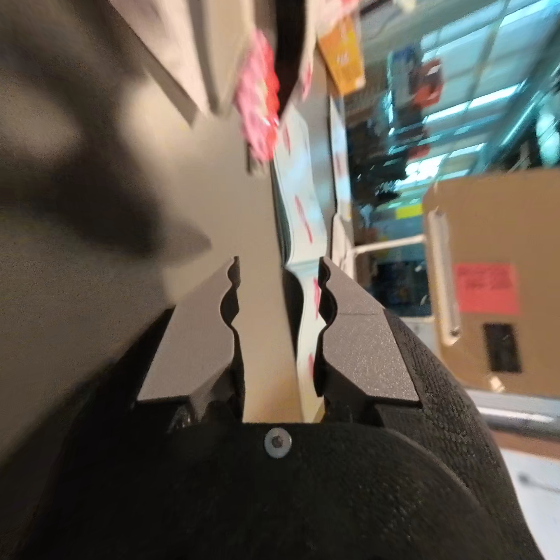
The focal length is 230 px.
[request] Can you tell how far the surface at <550, 288> is from the camera, in centimetres?
[reply] 34.2 cm
[request] Can you tell how far the surface at <425, 277> is from the camera, in centimetres?
[reply] 457.4 cm
[request] Can you tell how far the surface at <248, 153> is from the camera, in centimetres?
[reply] 10.7 cm
